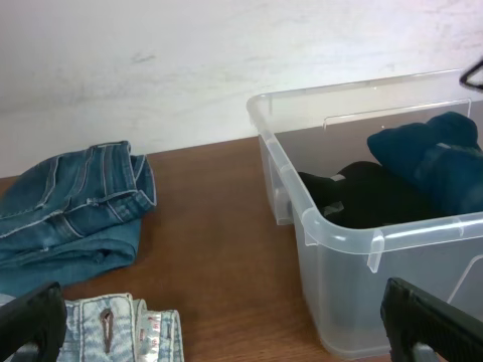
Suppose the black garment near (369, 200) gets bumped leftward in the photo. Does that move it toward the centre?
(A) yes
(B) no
(A) yes
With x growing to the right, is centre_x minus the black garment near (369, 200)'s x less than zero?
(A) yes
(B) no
(A) yes
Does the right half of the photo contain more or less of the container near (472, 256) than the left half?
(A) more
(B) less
(A) more
